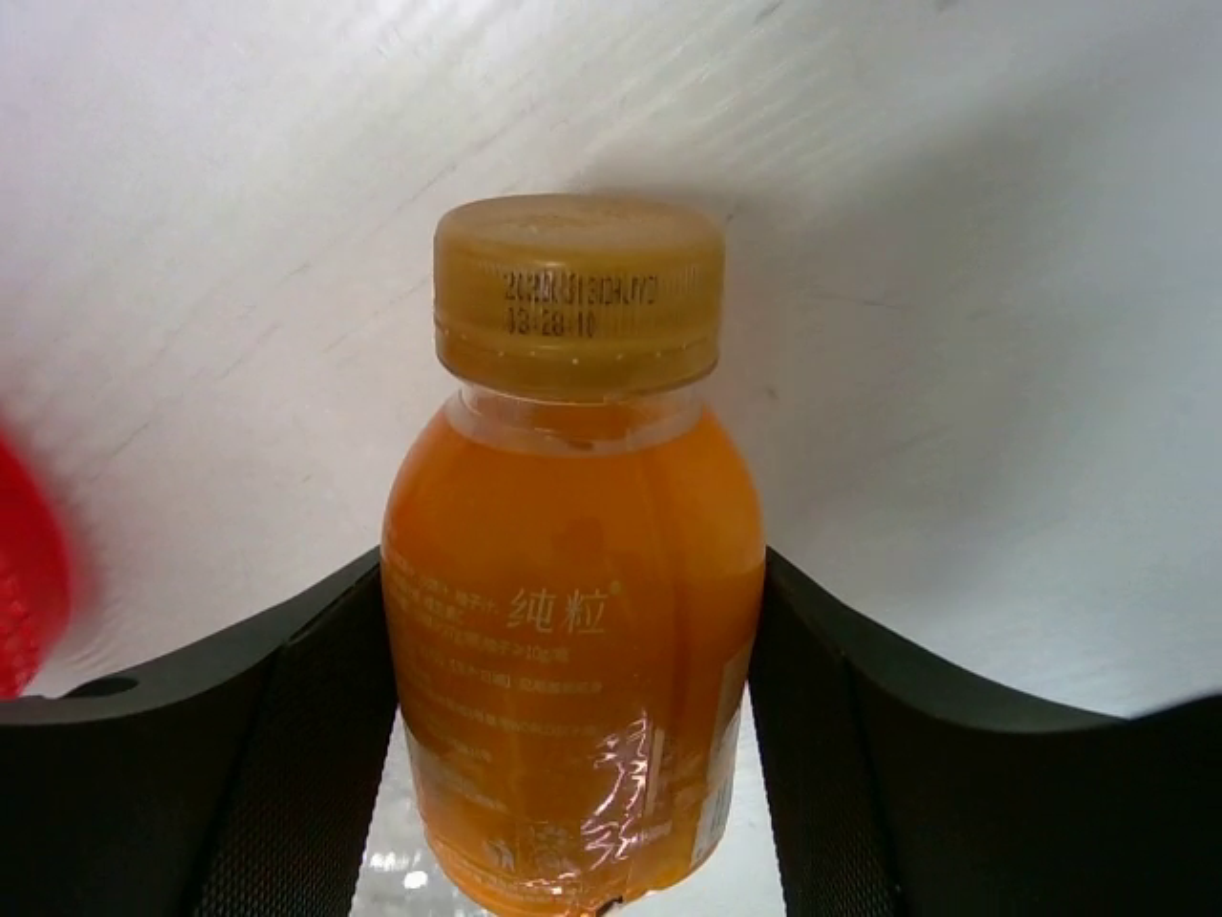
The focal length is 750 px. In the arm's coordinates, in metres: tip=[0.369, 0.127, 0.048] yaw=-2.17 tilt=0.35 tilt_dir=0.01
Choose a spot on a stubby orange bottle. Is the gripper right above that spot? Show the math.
Stubby orange bottle: pixel (575, 543)
Spot straight below the gripper: (617, 455)
Offset right in the image ≈ 0.008 m (measured in the arm's xy plane; from this camera angle, the point appears left of the landing spot)
Offset up in the image ≈ 0.032 m (measured in the arm's xy plane; from this camera angle, the point appears below the landing spot)
Image right, in the arm's axes = (cos(yaw), sin(yaw)) = (cos(-2.17), sin(-2.17)) = (-0.564, -0.826)
Image up, in the arm's axes = (-sin(yaw), cos(yaw)) = (0.826, -0.564)
Move = offset right × image right + offset up × image up = 0.008 × (-0.564, -0.826) + 0.032 × (0.826, -0.564) = (0.022, -0.025) m
Goal = tip + move = (0.369, 0.127) + (0.022, -0.025) = (0.391, 0.102) m
Length of the move = √(0.022² + (-0.025)²) = 0.033 m
Lined up (within 0.02 m)? 0.033 ≥ 0.02, so no
